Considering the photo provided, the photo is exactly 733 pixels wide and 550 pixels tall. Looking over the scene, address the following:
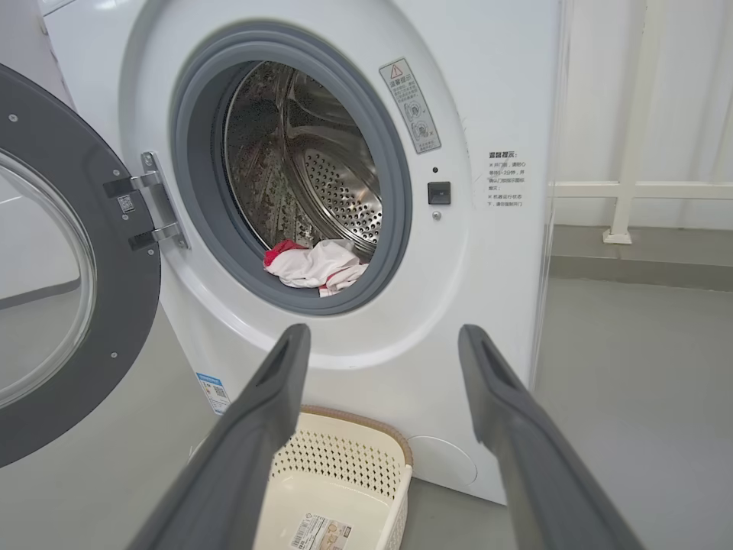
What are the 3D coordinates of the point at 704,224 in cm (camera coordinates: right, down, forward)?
(85.9, -12.9, 91.7)

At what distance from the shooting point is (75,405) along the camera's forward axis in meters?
0.434

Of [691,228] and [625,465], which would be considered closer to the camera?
[625,465]

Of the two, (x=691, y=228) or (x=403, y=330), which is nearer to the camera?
(x=403, y=330)

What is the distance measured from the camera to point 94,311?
43.5 cm

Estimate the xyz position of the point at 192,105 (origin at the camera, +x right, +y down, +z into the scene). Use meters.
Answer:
(-0.192, -0.187, 0.408)

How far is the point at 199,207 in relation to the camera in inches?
18.92

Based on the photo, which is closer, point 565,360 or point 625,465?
point 625,465

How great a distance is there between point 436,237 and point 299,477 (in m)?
0.447

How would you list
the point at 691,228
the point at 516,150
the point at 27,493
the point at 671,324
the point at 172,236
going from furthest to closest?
the point at 691,228, the point at 671,324, the point at 27,493, the point at 172,236, the point at 516,150

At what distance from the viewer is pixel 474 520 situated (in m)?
0.487

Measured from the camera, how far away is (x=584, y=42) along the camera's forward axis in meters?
0.806

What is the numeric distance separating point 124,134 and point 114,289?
191 millimetres

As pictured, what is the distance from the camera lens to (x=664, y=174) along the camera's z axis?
0.872m

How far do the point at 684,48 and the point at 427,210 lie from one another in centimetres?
85.1

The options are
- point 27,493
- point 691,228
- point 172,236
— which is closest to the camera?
point 172,236

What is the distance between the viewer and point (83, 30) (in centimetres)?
40.0

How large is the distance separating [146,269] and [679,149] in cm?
110.9

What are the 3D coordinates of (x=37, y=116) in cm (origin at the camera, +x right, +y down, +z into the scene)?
(-33.5, -16.1, 36.7)

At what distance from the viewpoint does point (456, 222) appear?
33.8 cm

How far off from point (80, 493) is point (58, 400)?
32.2 cm

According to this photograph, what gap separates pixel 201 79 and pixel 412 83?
0.228 meters

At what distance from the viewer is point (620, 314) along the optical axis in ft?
2.612
